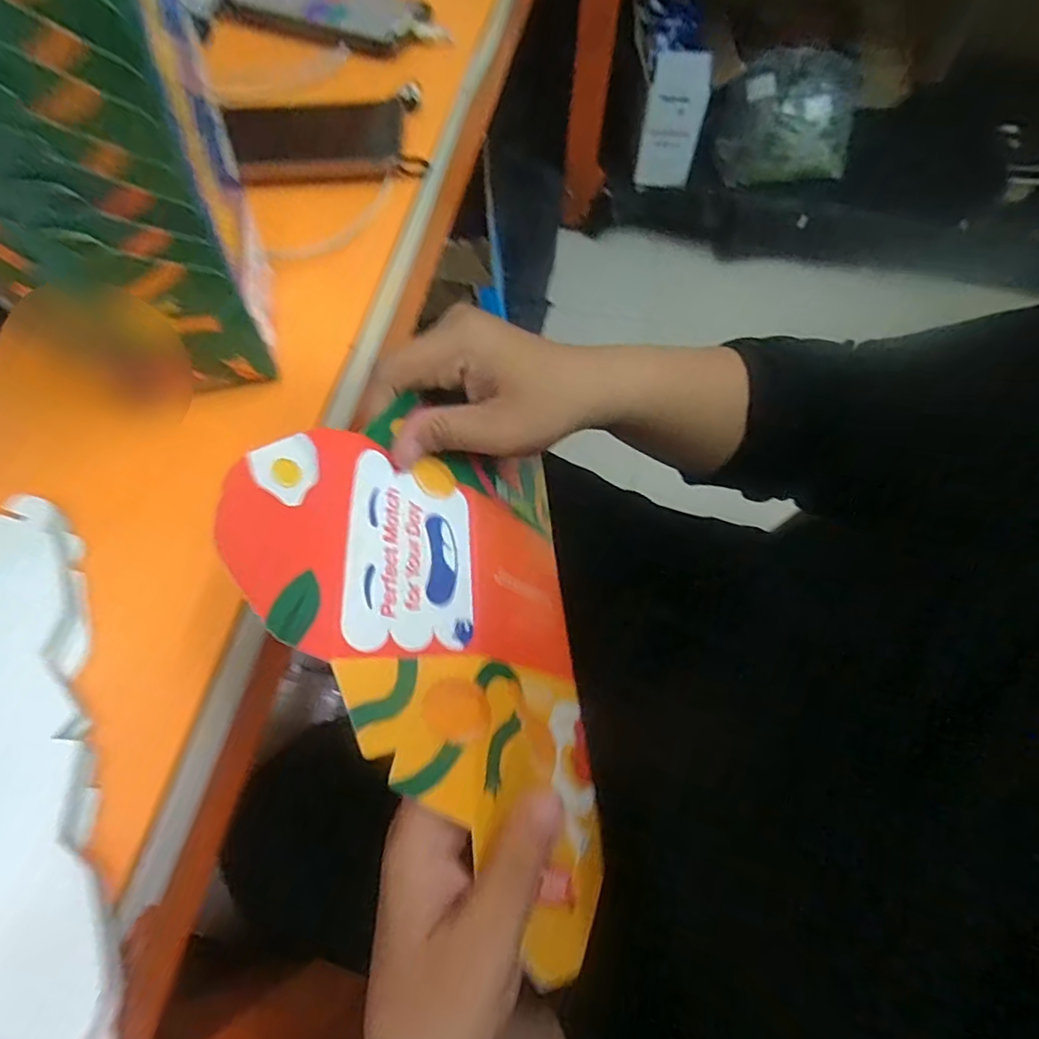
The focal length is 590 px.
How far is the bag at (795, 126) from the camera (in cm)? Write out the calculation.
Edges: (711, 114), (855, 114)
Physical span ≈ 31.4 cm
Span in the image = 855 - 711 = 144 px
Distance from the camera = focal length × physical span / span in the image = 590 × 31.4 / 144 = 128.7 cm
